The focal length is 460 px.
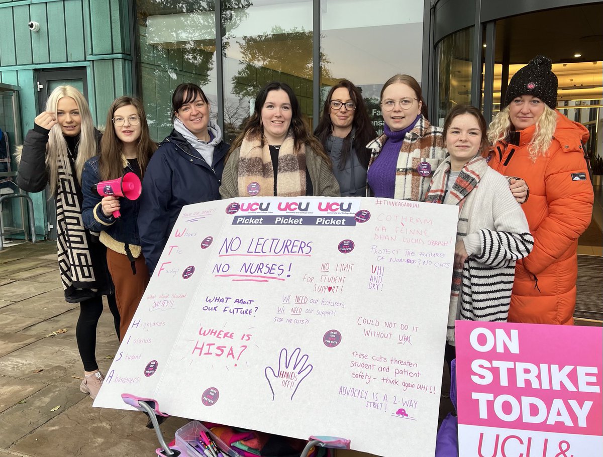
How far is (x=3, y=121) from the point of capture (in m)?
7.79

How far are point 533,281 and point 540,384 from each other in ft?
2.81

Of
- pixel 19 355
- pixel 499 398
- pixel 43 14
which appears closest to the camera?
pixel 499 398

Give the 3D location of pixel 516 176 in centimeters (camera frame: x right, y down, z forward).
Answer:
(109, -26, 231)

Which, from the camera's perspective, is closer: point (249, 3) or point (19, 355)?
point (19, 355)

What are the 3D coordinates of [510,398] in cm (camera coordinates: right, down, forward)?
(71, 58, 156)

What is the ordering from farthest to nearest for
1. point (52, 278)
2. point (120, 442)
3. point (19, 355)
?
1. point (52, 278)
2. point (19, 355)
3. point (120, 442)

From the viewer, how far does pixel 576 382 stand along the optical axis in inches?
60.9

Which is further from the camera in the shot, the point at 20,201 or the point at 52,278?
the point at 20,201

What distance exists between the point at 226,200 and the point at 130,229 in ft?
2.62

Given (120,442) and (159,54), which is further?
(159,54)

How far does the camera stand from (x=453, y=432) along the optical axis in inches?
65.6

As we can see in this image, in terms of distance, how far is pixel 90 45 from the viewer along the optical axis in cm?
688

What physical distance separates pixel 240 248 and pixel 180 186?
72cm

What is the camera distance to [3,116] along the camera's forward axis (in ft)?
25.4

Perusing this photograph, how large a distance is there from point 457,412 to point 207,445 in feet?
3.37

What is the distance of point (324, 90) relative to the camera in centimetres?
600

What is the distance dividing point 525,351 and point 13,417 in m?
2.95

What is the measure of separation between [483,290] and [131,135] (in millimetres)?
2093

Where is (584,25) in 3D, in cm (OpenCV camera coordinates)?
(422, -303, 684)

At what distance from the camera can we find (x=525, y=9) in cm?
453

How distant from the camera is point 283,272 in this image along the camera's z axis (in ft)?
6.45

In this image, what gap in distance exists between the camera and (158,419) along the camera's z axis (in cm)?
235
